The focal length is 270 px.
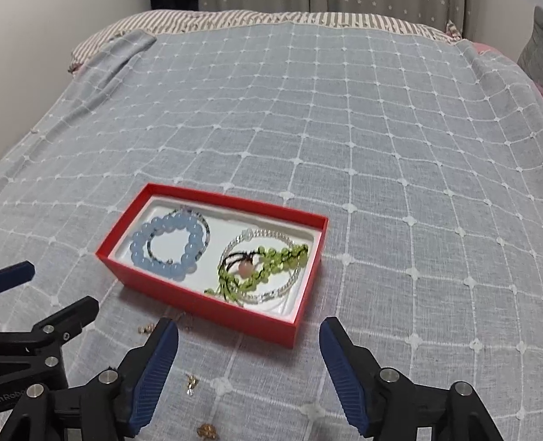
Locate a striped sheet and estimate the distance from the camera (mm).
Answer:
(258, 21), 716 mm

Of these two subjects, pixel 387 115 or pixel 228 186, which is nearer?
pixel 228 186

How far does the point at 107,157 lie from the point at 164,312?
335mm

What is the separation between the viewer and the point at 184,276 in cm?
20.4

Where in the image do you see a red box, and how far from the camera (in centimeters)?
[187, 294], 17.7 centimeters

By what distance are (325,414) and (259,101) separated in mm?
521

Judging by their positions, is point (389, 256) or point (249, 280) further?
point (389, 256)

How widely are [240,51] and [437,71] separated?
0.543m

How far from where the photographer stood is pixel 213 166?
0.357 meters

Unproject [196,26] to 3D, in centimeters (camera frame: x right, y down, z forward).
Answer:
(-24.5, -70.3, 75.6)

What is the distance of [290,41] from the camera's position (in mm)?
657

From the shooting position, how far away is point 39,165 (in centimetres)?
44.2

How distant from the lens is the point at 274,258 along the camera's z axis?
0.688 feet

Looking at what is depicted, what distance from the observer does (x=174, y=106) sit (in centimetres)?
53.1

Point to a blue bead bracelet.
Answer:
(154, 264)

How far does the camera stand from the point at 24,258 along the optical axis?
0.858ft

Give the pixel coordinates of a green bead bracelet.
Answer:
(281, 258)

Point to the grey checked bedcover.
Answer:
[347, 131]

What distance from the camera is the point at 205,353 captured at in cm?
19.4

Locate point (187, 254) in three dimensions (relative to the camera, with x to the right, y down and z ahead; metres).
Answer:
(-0.068, 0.027, 0.212)

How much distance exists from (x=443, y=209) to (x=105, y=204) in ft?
1.459

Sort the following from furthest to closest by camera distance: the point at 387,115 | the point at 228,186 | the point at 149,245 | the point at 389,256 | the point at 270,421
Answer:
1. the point at 387,115
2. the point at 228,186
3. the point at 389,256
4. the point at 149,245
5. the point at 270,421
